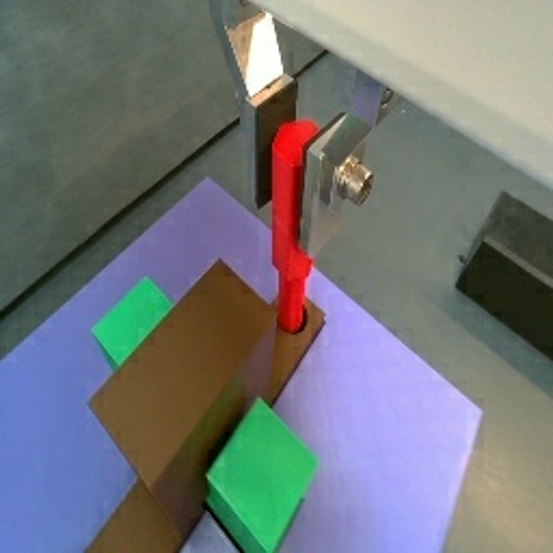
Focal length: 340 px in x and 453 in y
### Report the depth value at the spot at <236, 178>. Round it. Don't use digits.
thirty-six centimetres

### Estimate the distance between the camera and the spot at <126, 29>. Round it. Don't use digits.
thirty-two centimetres

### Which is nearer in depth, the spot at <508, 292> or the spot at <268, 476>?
the spot at <268, 476>

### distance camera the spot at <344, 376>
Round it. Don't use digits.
twenty centimetres

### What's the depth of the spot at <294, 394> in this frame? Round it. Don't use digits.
nineteen centimetres

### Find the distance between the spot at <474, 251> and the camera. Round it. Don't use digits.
thirty-one centimetres

